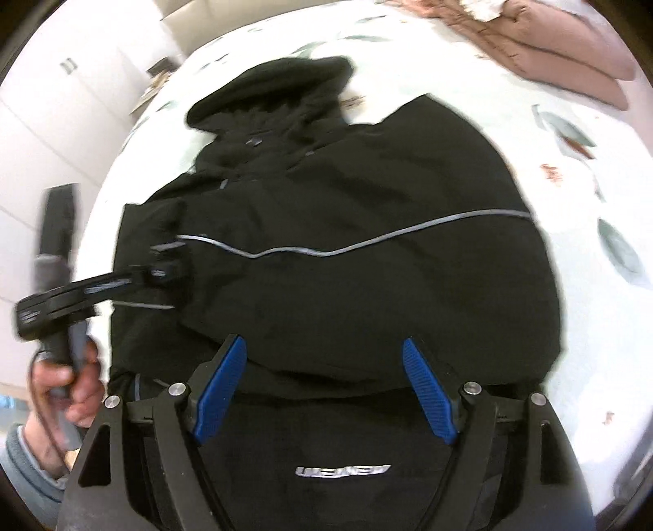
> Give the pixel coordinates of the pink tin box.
I don't see the pink tin box anywhere in the frame.
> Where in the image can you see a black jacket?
347,229
